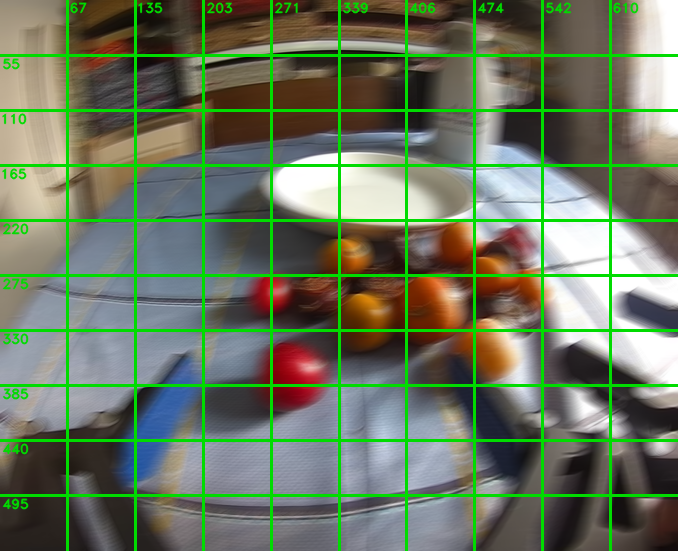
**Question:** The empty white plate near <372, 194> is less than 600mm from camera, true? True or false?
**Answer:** True

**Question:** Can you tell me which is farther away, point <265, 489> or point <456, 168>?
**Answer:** point <456, 168>

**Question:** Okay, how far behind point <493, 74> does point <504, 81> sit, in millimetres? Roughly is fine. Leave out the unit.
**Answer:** 662

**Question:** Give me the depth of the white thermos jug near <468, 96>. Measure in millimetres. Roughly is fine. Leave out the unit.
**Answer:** 445

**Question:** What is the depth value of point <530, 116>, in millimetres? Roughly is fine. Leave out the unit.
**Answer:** 1194

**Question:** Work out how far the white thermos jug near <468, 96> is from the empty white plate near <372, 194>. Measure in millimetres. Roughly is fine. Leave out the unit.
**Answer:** 299

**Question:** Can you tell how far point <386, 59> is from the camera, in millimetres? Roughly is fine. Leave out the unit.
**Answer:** 1119

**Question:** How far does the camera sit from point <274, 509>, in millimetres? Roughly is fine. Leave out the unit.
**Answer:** 114

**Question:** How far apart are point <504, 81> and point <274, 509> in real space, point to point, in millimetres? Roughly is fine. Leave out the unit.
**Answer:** 1668

